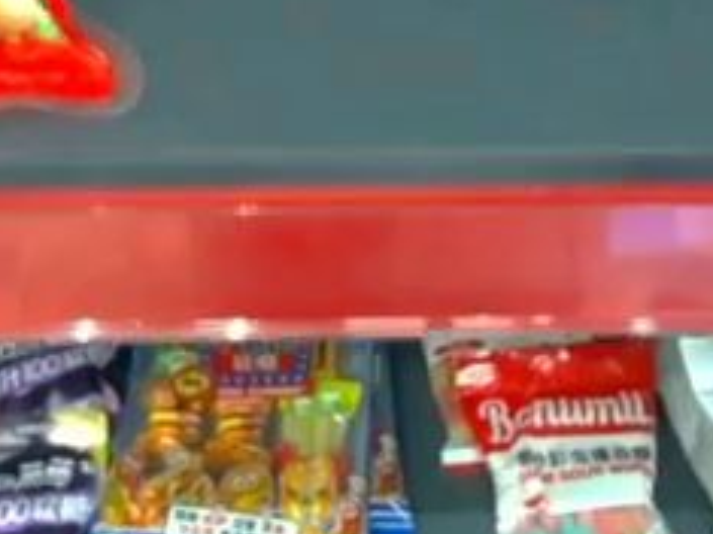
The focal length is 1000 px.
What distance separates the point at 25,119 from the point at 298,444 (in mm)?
355

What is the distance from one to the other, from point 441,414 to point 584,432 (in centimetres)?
8.5

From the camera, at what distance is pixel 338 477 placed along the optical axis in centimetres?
56.3

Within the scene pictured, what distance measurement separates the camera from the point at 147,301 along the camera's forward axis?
251 millimetres

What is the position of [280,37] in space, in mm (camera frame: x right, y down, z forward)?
(-22, -66, 279)

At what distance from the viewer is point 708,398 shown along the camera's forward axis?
541 millimetres

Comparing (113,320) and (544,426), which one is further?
(544,426)

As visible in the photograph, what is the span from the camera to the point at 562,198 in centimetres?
24.9

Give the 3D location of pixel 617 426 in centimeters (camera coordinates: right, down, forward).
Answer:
(14.8, 9.1, 58.4)

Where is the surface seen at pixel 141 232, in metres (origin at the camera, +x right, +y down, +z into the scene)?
(-0.054, -0.009, 0.242)

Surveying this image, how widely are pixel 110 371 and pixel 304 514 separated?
0.509ft

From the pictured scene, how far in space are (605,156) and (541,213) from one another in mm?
25

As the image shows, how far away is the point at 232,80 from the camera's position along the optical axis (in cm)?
26.7

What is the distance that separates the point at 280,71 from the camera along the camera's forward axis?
0.270 m

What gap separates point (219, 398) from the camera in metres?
0.584

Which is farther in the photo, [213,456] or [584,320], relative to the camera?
[213,456]

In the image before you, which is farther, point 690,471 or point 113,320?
point 690,471

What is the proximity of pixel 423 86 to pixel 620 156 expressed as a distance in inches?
2.16

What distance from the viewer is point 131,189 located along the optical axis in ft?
0.799

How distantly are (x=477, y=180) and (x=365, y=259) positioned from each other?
1.36 inches

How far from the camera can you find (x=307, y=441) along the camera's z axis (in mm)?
573
